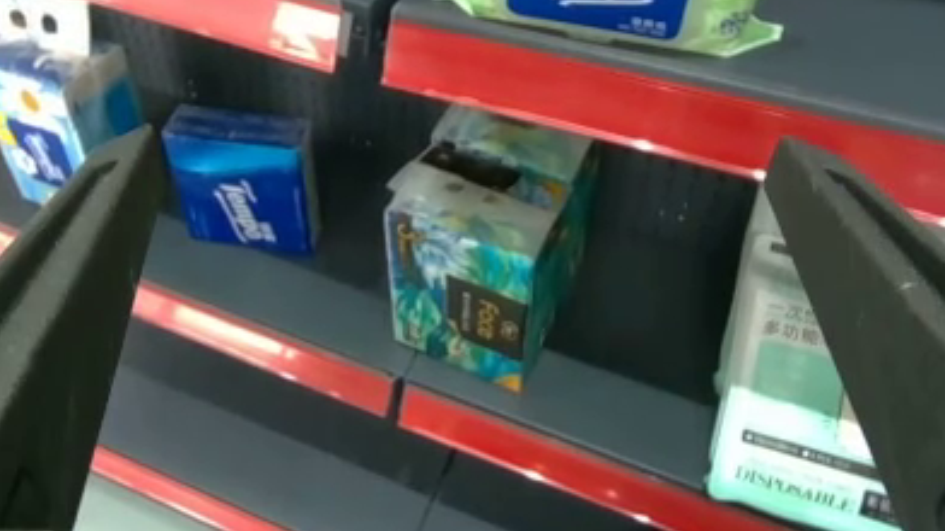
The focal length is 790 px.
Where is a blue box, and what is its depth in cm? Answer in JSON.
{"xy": [242, 184], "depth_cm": 72.3}
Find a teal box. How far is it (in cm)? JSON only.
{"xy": [485, 254], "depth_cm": 58.3}
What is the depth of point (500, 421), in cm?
65.9
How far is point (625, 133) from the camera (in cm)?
41.5
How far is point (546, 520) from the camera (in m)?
0.919
